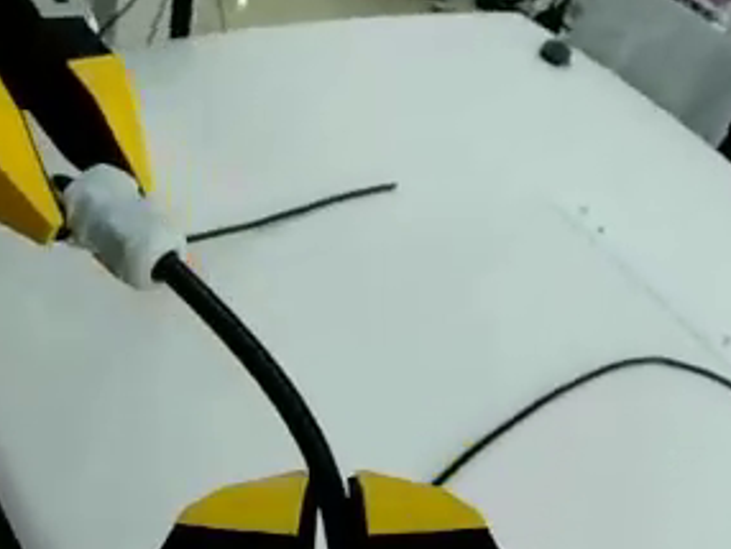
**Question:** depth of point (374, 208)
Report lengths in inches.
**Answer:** 19.6 in

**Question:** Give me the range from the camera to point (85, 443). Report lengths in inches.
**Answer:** 10.9 in

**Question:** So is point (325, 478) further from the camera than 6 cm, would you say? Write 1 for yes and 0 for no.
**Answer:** 1

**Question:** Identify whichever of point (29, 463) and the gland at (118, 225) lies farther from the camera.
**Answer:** Point (29, 463)

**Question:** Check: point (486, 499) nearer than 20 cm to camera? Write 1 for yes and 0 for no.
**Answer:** 0

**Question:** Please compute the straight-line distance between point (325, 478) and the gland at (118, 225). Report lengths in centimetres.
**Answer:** 7.0 cm

